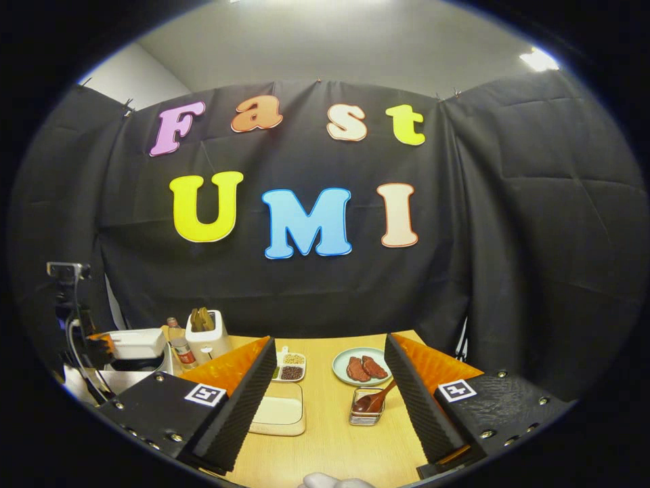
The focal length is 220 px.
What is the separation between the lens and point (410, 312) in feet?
2.950

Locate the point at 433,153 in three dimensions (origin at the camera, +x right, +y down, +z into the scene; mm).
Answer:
(537, -513, 901)

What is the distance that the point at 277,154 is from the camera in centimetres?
79.1

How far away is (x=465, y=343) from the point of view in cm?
78.1

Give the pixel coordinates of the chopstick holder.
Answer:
(365, 412)

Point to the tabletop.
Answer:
(326,440)

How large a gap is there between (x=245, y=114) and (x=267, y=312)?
971mm

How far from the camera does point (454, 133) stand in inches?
34.14

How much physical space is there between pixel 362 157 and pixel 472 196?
534 mm

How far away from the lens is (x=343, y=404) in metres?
0.414

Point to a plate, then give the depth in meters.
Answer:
(360, 366), 0.564 meters

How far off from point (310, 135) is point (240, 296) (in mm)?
800

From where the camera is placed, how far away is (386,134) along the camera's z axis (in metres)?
0.860

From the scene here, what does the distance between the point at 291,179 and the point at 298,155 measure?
4.82 inches

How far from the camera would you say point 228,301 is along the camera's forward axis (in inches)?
31.63

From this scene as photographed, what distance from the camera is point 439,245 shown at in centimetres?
90.4

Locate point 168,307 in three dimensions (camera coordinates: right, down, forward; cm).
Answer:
(-71.0, 31.9, 75.7)
